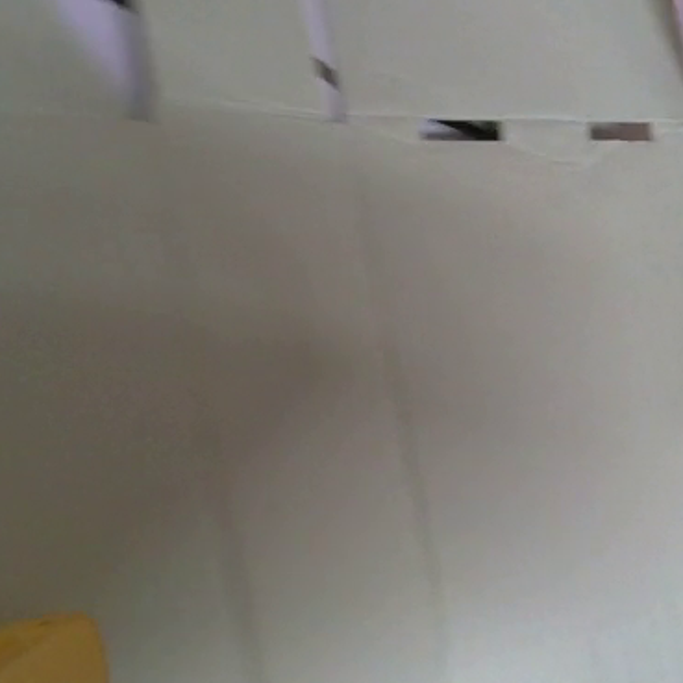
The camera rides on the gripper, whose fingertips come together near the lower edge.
- tool tip to the paper box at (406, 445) (cm): 5.8
